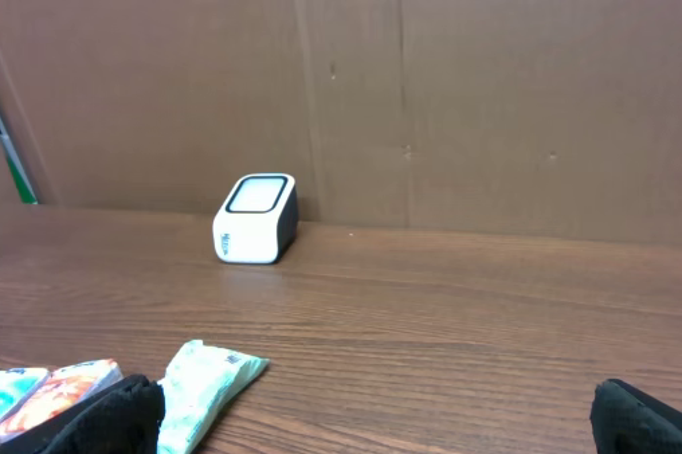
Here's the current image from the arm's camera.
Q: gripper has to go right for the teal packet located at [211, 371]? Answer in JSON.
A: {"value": false}
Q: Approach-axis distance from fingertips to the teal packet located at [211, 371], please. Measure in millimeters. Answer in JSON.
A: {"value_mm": 199}
